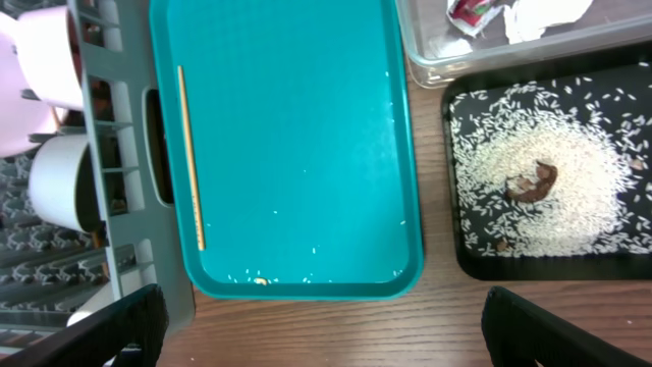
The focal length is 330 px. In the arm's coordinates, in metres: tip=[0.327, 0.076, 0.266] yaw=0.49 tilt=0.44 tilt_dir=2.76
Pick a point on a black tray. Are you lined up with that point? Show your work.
Black tray: at (618, 265)
Going straight down, the gripper lands at: (397, 192)
Error right in the image ≈ 0.198 m
Error up in the image ≈ -0.056 m
Image right, in the arm's axes = (cos(yaw), sin(yaw)) = (cos(0.49), sin(0.49)) = (0.882, 0.471)
Image up, in the arm's axes = (-sin(yaw), cos(yaw)) = (-0.471, 0.882)
Move = error right * image right + error up * image up = 0.198 * (0.882, 0.471) + (-0.056) * (-0.471, 0.882) = (0.201, 0.044) m
New position = tip + move = (0.327, 0.076) + (0.201, 0.044) = (0.528, 0.120) m
Length of the move = sqrt(0.201^2 + 0.044^2) = 0.206 m
Lined up (within 0.02 m)? 0.206 >= 0.02, so no
